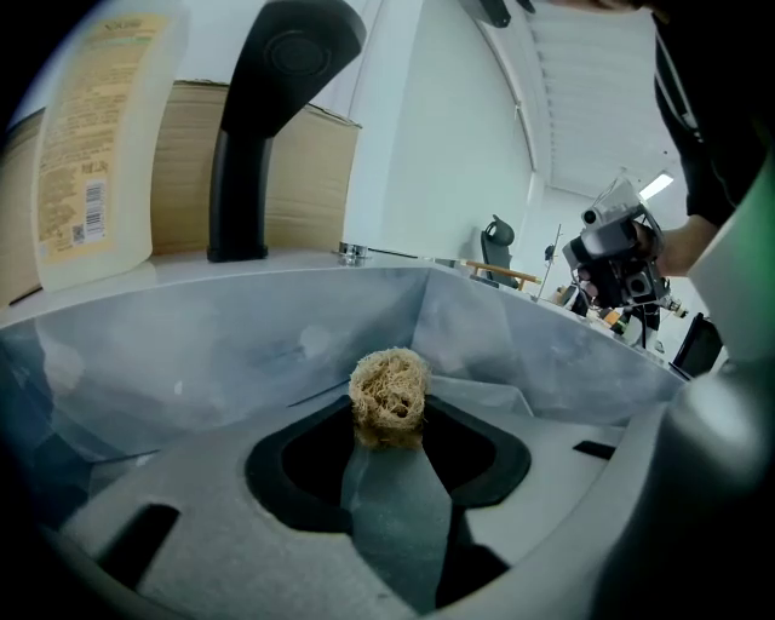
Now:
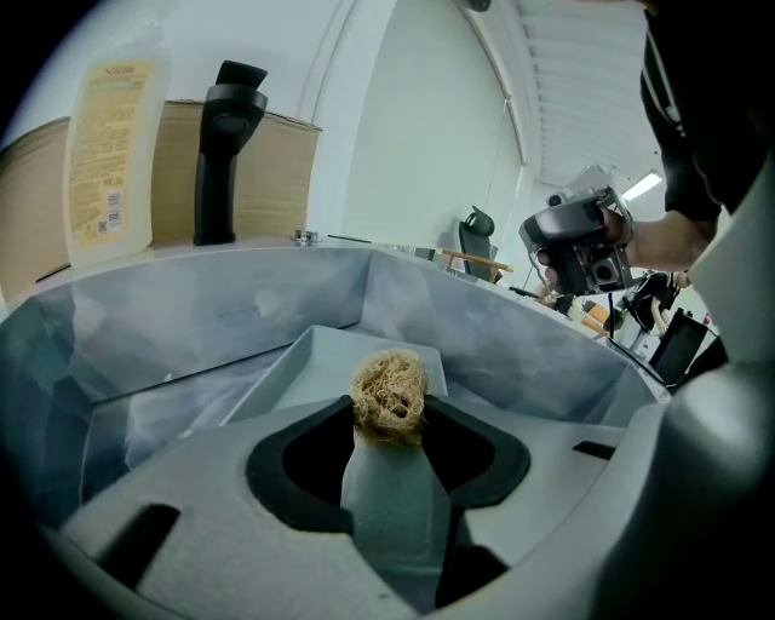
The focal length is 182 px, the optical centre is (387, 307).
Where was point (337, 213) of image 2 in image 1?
[375, 224]
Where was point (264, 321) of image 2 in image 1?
[310, 363]
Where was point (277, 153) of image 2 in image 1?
[313, 149]
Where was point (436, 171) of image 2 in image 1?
[458, 180]
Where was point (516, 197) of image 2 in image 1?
[528, 204]
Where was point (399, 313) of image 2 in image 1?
[464, 344]
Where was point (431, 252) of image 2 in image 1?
[452, 263]
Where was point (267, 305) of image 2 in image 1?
[315, 345]
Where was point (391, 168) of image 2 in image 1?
[416, 177]
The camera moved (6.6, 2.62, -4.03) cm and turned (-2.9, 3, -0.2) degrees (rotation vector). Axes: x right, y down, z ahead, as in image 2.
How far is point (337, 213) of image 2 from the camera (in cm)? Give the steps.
Match in image 1: (375, 224)
Lens distortion: too large to triangulate
Estimated depth ≈ 35.1 cm
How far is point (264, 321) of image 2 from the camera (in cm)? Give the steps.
Match in image 1: (310, 363)
Lens distortion: too large to triangulate
Estimated depth ≈ 19.1 cm
